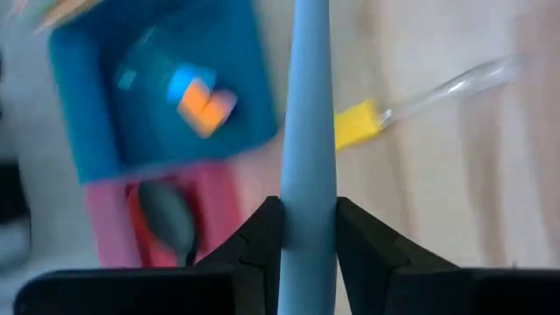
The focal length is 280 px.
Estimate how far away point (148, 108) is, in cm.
36.8
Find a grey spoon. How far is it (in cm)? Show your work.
Location: (307, 131)
Edges: (283, 157), (335, 157)
Apparent size = 335 - 283 = 52 px
Physical size ≈ 2.0 cm
Depth = focal length * physical size / apparent size = 280 * 2.0 / 52 = 10.8 cm
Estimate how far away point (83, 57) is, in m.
0.361
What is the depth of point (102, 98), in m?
0.377
